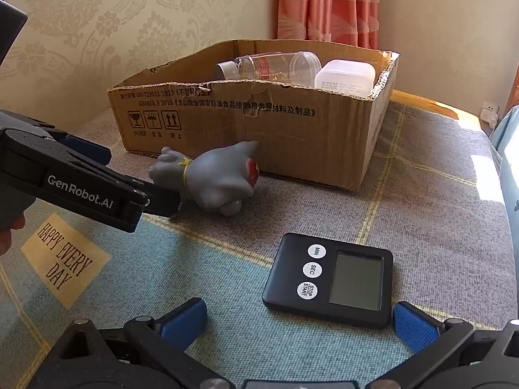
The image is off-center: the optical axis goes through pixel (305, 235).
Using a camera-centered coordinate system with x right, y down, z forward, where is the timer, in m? (0.017, 0.024, 0.159)
